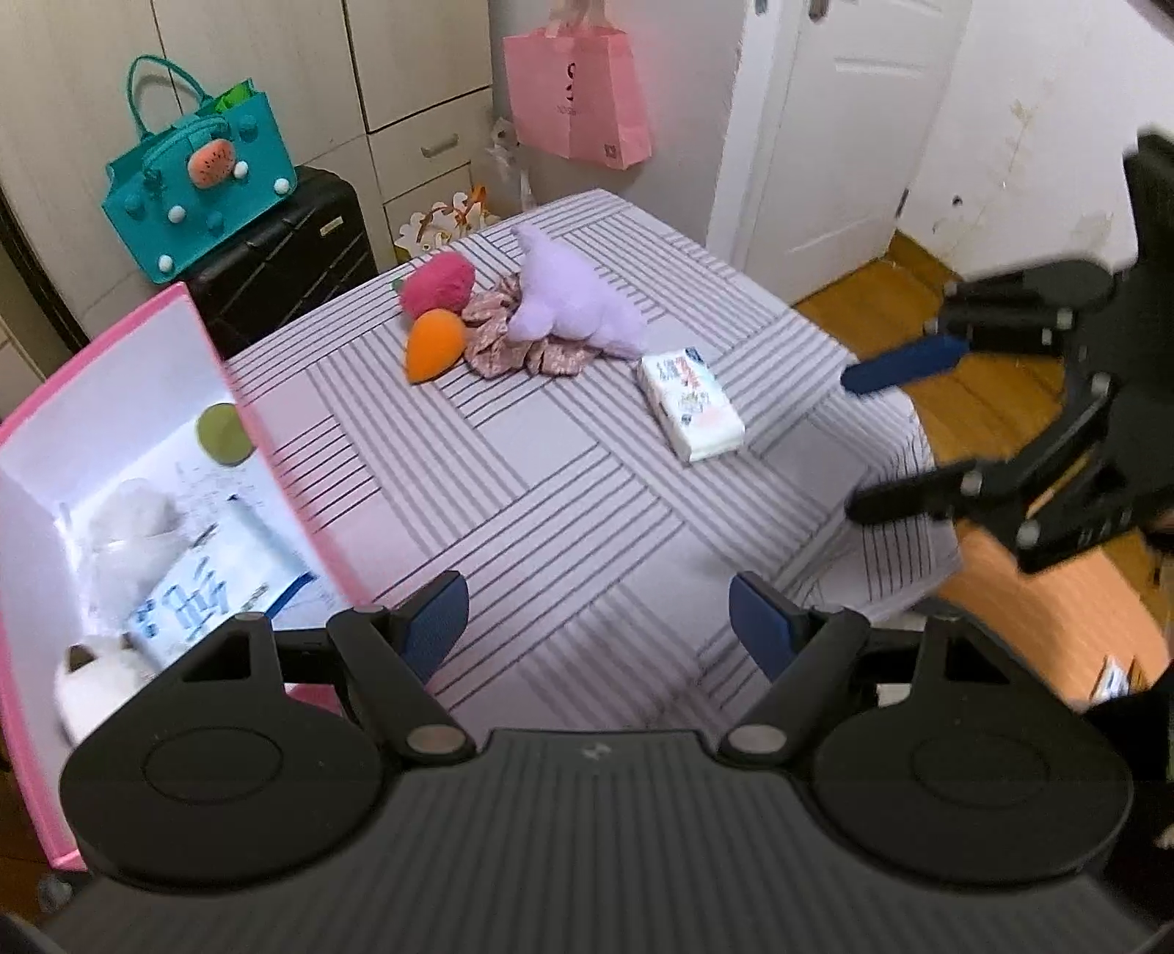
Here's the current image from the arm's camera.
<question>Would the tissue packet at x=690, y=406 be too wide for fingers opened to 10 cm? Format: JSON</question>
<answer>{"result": false}</answer>
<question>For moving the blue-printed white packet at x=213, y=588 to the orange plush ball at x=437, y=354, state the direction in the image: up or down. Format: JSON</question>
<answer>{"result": "up"}</answer>
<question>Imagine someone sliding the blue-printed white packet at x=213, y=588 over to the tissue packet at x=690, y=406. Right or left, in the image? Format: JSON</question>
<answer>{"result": "right"}</answer>
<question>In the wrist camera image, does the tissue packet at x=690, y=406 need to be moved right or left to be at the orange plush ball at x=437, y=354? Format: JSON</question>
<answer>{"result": "left"}</answer>
